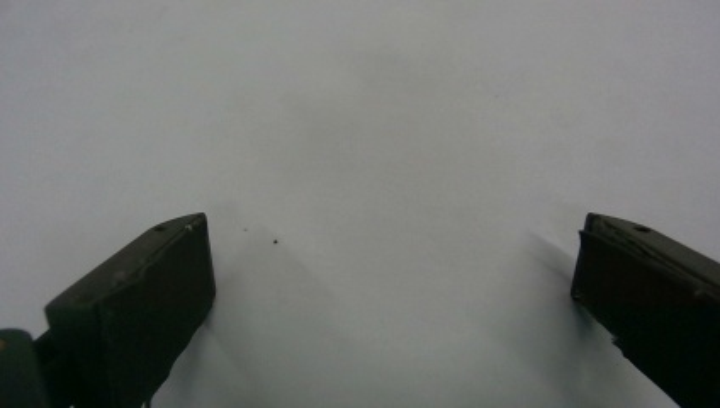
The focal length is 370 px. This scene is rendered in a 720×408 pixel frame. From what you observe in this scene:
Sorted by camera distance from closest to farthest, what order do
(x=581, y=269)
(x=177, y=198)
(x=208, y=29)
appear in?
(x=581, y=269) < (x=177, y=198) < (x=208, y=29)

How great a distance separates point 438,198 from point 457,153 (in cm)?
1.7

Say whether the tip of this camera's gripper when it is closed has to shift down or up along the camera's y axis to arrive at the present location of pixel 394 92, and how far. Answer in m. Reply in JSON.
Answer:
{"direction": "up", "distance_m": 0.044}

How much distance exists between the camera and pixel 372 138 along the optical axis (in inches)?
4.62

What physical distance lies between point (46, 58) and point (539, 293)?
181mm

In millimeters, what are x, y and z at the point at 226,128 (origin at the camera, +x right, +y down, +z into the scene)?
(-43, -24, 119)

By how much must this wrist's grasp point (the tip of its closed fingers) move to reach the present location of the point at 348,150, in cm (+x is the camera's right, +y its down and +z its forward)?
(-1.2, -2.3, 0.3)

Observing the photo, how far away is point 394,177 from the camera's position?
11.2cm

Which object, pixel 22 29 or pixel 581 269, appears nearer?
pixel 581 269

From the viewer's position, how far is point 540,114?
0.12 metres

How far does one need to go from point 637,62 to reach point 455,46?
2.51 inches

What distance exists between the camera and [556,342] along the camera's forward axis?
93mm

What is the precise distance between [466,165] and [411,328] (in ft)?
0.17

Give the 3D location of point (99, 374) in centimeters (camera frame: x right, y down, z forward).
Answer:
(-3.9, 2.6, 5.5)

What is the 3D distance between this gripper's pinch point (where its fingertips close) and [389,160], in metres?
0.02

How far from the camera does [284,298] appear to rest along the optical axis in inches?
3.85

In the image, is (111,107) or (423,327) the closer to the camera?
(423,327)

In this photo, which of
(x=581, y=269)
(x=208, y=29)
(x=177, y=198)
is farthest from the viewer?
(x=208, y=29)

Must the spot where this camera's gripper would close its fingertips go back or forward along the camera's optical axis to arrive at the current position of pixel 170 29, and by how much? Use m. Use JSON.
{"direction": "forward", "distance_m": 0.025}

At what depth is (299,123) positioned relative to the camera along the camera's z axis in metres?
0.12

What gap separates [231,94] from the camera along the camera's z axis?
0.409 feet

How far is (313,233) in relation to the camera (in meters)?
0.10

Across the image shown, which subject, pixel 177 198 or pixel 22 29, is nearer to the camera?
pixel 177 198

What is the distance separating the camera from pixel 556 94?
0.406 ft

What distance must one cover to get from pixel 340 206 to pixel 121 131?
0.251 ft

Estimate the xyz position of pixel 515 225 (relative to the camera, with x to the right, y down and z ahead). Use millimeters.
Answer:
(45, 6, 106)
